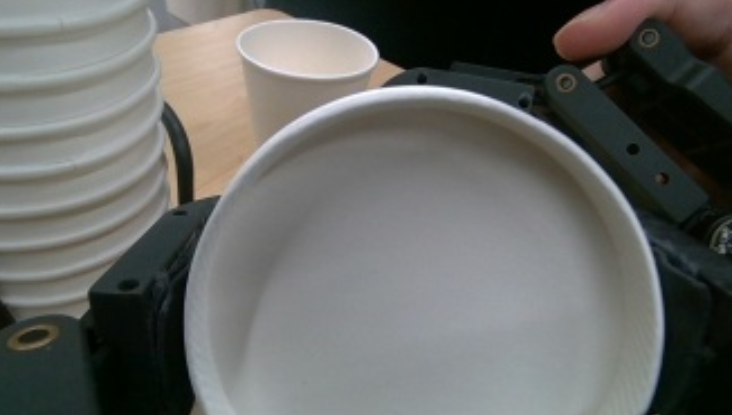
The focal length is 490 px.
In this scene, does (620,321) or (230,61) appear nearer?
(620,321)

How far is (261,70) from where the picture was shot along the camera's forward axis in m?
0.280

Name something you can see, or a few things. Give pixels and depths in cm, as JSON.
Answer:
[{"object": "cup", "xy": [427, 310], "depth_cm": 7.9}]

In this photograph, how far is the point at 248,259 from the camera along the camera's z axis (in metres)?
0.076

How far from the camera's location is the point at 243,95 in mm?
469

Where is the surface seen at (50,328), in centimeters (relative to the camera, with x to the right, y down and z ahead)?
(-4.4, 1.7, 6.6)

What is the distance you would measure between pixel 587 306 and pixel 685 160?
0.080 meters

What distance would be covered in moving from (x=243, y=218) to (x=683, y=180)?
0.098 meters

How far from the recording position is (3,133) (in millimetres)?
127

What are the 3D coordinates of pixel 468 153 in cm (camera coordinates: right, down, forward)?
(1.6, -0.8, 7.5)

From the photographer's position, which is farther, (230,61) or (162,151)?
(230,61)

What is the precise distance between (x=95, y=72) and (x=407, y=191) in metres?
0.106

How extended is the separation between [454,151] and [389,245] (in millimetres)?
18

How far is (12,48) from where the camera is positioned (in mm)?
118

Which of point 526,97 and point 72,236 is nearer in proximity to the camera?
point 526,97

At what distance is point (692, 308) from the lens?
71 mm

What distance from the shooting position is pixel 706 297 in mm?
69

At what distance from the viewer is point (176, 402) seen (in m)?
0.075
